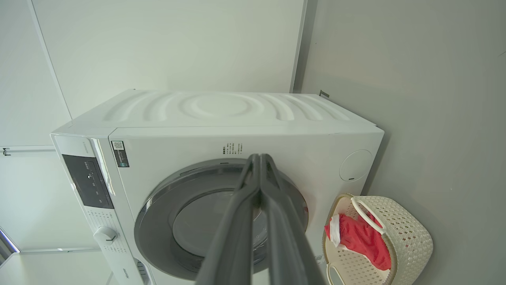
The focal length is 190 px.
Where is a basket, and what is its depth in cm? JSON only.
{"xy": [406, 238], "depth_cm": 39.6}
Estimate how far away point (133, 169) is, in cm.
43.6
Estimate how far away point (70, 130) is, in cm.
40.9
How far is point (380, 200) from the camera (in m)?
0.488
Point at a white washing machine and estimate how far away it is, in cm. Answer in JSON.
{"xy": [157, 147], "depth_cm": 42.3}
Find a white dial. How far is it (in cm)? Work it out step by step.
Pixel: (106, 236)
Edge pixels: (98, 229), (112, 242)
Size in pixels = √((112 - 98)² + (242 - 229)²) = 19 px
Physical size ≈ 5.3 cm
Depth = focal length · physical size / size in pixels = 190 · 5.3 / 19 = 53.0 cm
